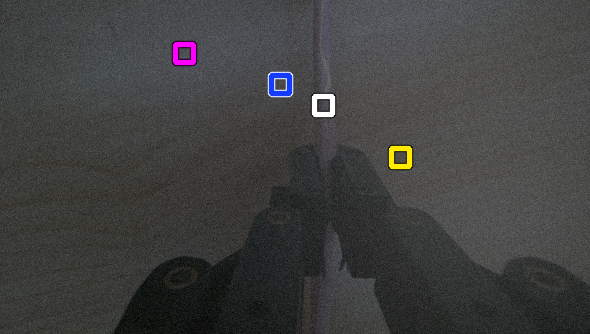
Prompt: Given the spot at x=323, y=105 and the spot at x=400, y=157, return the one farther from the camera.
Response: the spot at x=400, y=157

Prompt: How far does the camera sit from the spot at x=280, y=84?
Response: 11.8 centimeters

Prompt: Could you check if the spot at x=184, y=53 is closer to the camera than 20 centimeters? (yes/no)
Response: yes

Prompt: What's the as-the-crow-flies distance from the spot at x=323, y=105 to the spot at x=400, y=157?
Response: 4.5 centimeters

